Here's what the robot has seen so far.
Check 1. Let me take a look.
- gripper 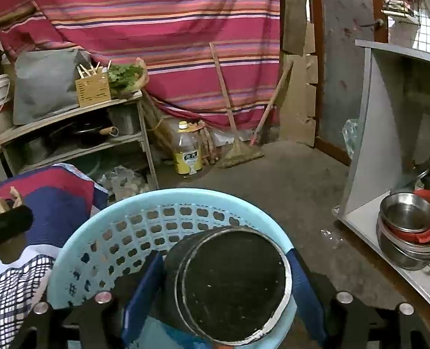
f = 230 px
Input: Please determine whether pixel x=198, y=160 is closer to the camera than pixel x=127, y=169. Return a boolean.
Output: False
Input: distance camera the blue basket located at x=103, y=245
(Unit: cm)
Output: 25.8
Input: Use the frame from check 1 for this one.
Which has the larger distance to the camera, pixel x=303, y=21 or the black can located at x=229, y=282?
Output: pixel x=303, y=21
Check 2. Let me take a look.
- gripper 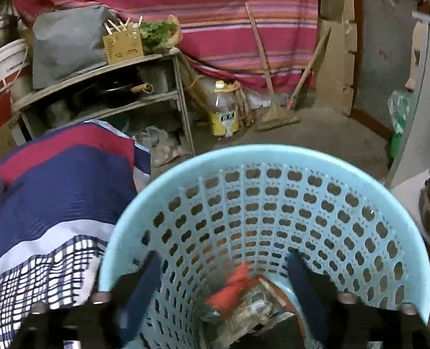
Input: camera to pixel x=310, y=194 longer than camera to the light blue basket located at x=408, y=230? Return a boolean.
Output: True
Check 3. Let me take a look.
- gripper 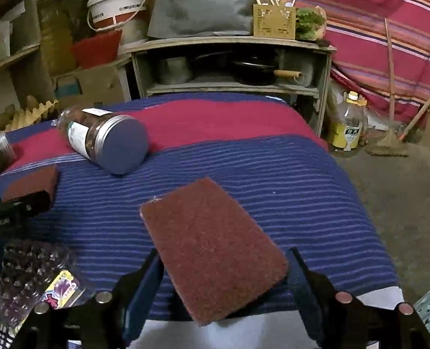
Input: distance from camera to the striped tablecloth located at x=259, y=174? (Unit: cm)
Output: 19.4
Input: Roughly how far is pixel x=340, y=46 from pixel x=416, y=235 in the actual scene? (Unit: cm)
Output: 100.5
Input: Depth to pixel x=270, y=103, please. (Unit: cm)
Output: 31.2
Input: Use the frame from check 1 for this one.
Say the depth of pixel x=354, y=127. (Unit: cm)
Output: 80.6
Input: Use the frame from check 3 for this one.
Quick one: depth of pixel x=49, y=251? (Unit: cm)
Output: 14.1
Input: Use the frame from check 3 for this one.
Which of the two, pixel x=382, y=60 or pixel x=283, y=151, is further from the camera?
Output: pixel x=382, y=60
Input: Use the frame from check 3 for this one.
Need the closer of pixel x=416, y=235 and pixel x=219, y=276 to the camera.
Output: pixel x=219, y=276
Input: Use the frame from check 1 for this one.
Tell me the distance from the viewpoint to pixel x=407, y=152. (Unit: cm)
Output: 78.5
